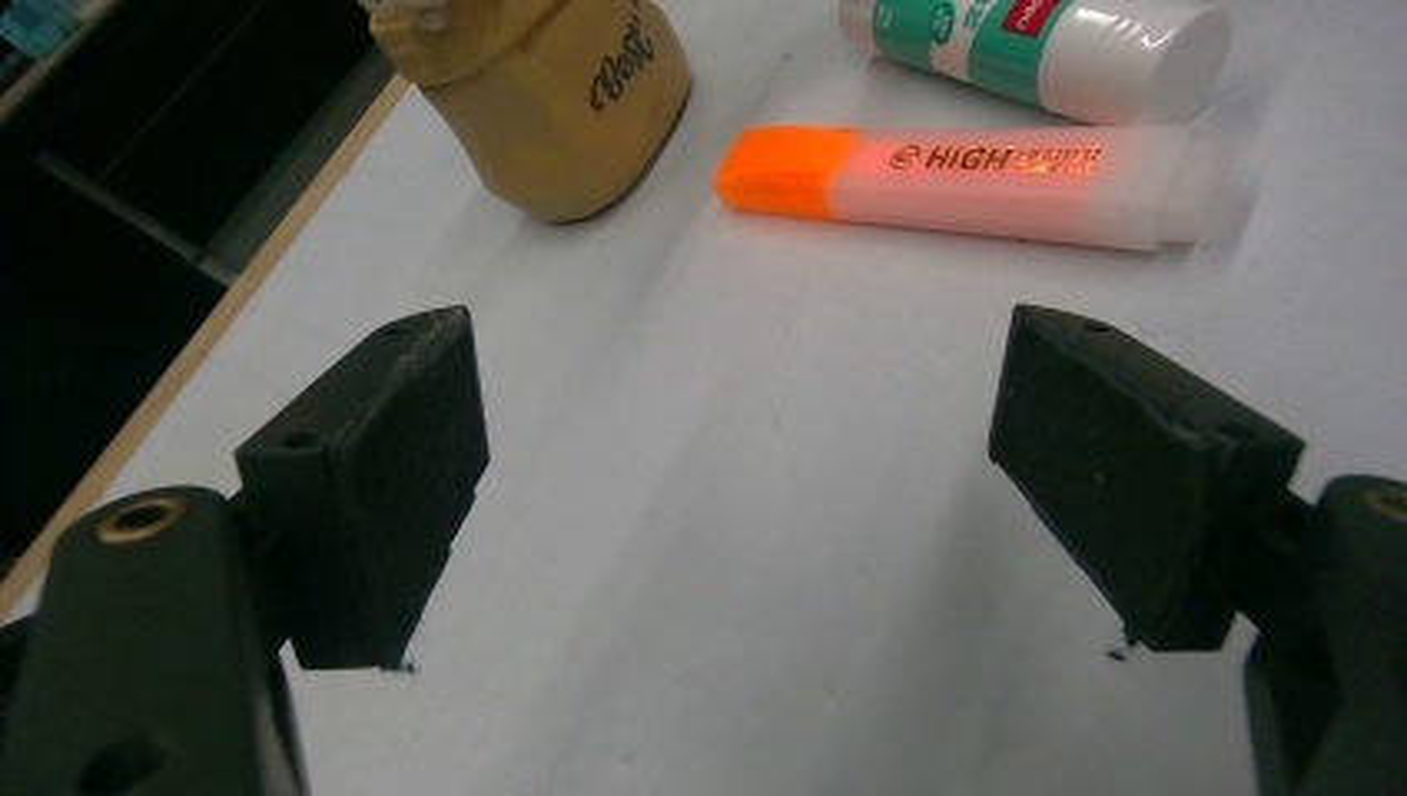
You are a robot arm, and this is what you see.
End to end, the highlighter spans about 11.7 centimetres.
The span of the highlighter from edge to edge is 2.4 centimetres.
The range from the camera to the highlighter is 15.7 centimetres.
